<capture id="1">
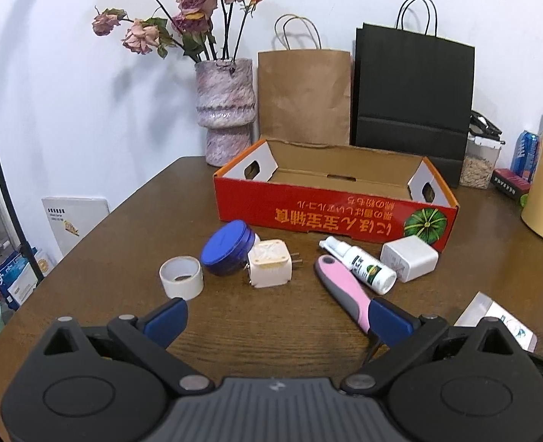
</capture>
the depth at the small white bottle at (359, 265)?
The distance from the camera to the small white bottle at (359, 265) is 27.8 centimetres.

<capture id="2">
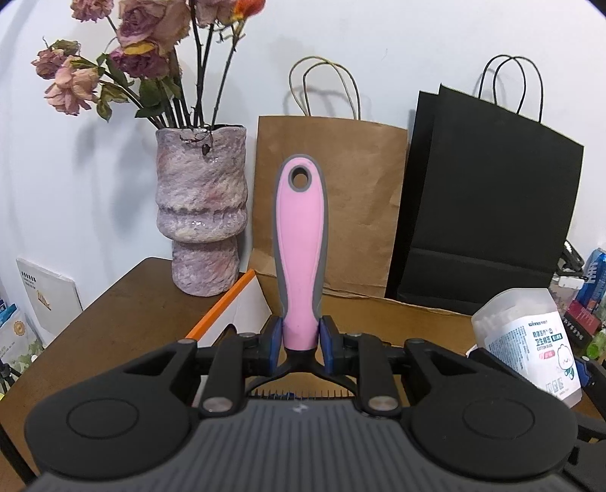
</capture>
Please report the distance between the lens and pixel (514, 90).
In camera coordinates, pixel (514, 90) has a depth of 29.3 centimetres.

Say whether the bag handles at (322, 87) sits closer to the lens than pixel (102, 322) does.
No

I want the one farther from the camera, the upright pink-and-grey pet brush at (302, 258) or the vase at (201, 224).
Between the upright pink-and-grey pet brush at (302, 258) and the vase at (201, 224), the object deeper in the scene is the vase.

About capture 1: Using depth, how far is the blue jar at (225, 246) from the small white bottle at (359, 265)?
The Euclidean distance from the blue jar at (225, 246) to the small white bottle at (359, 265) measures 13.9 centimetres.

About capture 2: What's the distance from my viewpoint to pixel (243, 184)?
The photo places pixel (243, 184) at a depth of 36.4 centimetres.

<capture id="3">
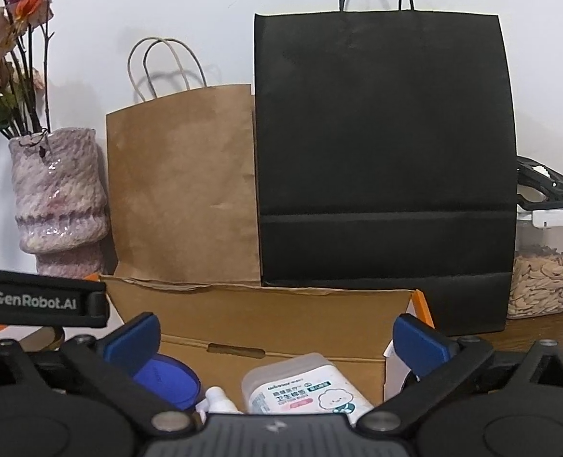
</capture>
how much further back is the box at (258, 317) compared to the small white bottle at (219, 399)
The additional distance from the camera to the box at (258, 317), beyond the small white bottle at (219, 399), is 9.4 centimetres.

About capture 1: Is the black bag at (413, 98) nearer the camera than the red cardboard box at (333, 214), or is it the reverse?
Looking at the black bag at (413, 98) and the red cardboard box at (333, 214), what sits nearer the lens is the red cardboard box.

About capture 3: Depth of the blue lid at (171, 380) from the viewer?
The camera is separated from the blue lid at (171, 380) by 24.0 centimetres.

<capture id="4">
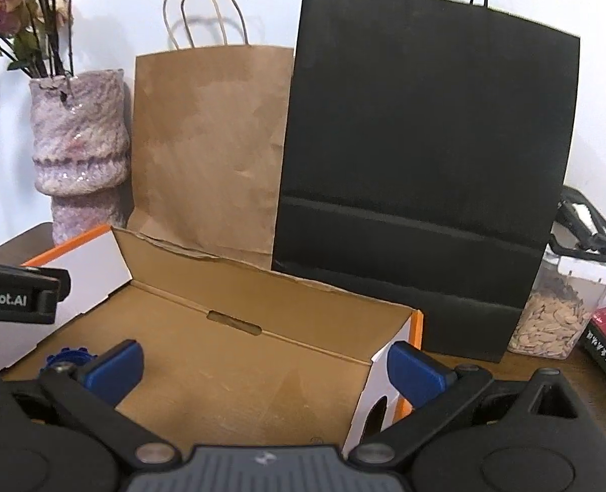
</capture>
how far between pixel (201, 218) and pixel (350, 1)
A string stretched from pixel (201, 218) to pixel (350, 1) would measure 26.1 centimetres.

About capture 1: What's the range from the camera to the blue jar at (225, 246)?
Along the camera's viewing axis, the blue jar at (225, 246) is 28.8 centimetres out.

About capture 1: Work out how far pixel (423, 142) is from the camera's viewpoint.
Along the camera's viewing axis, pixel (423, 142) is 50.5 centimetres out.

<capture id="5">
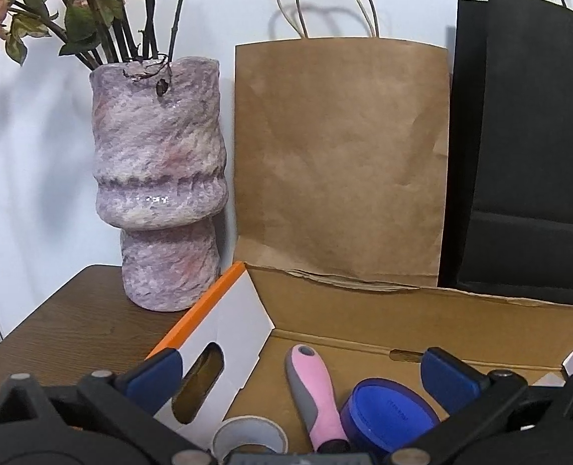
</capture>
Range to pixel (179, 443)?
From where the picture was taken, pixel (179, 443) is about 6.3 centimetres away.

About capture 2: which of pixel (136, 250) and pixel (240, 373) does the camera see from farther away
Depth comparison of pixel (136, 250) and pixel (240, 373): the farther is pixel (136, 250).

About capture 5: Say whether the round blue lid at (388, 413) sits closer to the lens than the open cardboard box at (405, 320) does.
Yes

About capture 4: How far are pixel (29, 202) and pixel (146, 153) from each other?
As the crow flies, pixel (29, 202) to pixel (146, 153) is 34.5 centimetres.

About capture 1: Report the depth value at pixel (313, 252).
The estimated depth of pixel (313, 252) from the camera is 33.8 centimetres.

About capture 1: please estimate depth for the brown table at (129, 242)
As far as I can tell, the brown table at (129, 242) is 36.2 centimetres from the camera.

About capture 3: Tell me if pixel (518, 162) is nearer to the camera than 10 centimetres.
No

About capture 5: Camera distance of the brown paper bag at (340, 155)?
The brown paper bag at (340, 155) is at a depth of 31.9 centimetres.

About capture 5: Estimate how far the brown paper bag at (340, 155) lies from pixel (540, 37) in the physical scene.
The distance of pixel (540, 37) from the brown paper bag at (340, 155) is about 20.7 centimetres.

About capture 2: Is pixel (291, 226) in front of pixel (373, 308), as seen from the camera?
Yes

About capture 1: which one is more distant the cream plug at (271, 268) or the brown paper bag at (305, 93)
Seen from the camera, of the cream plug at (271, 268) and the brown paper bag at (305, 93) the further one is the brown paper bag.

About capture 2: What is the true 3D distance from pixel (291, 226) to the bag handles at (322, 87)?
The segment joining pixel (291, 226) and the bag handles at (322, 87) has a length of 30.6 centimetres.

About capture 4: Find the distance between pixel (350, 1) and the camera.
Measured from the camera, pixel (350, 1) is 25.9 centimetres away.

